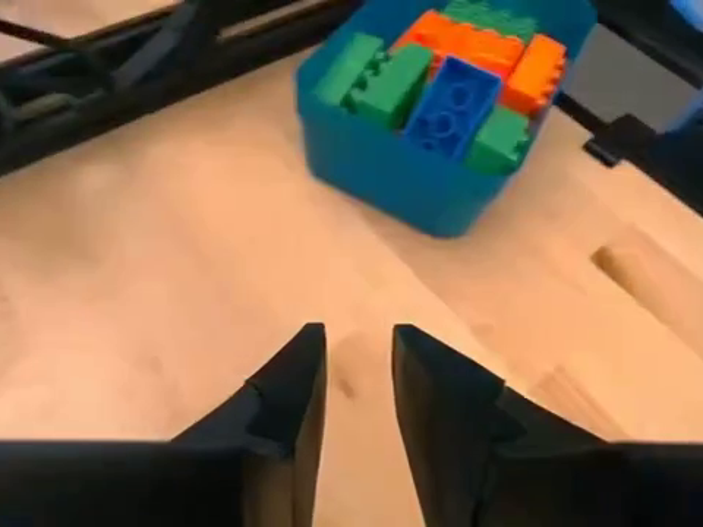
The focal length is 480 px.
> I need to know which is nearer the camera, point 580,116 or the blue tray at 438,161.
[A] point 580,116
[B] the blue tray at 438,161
B
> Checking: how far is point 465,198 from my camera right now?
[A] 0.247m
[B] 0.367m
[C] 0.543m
A
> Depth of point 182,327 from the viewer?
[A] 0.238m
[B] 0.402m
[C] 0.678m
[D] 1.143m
A
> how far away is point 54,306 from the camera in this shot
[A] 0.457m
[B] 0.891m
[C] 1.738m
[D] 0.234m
D
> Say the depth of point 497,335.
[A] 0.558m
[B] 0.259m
B
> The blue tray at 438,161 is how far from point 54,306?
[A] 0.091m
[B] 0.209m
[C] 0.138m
B
